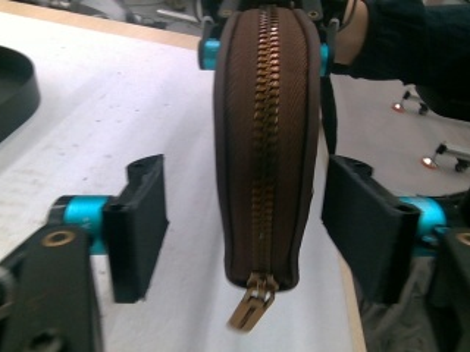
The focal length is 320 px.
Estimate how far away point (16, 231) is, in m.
0.21
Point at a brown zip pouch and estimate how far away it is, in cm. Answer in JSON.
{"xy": [266, 101], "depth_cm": 9.7}
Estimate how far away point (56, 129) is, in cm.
29.0
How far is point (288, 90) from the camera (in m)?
0.10
